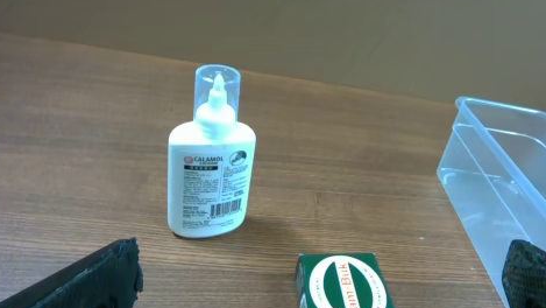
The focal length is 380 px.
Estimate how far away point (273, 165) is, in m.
0.417
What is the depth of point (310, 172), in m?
0.418
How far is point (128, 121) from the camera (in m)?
0.427
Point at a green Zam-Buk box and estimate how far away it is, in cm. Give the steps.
Position in the image: (342, 292)
Edge pixels: (298, 293), (388, 293)
Size in the image = 388 - 298 = 90 px
Real size ≈ 6.4 cm
Depth = focal length * real size / size in the image = 380 * 6.4 / 90 = 27.0 cm
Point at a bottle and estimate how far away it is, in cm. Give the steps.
Position in the image: (211, 141)
Edge pixels: (169, 148), (253, 154)
Size in the image = sqrt((253 - 169)^2 + (154 - 148)^2) = 84 px
Real size ≈ 5.9 cm
Depth = focal length * real size / size in the image = 380 * 5.9 / 84 = 26.7 cm
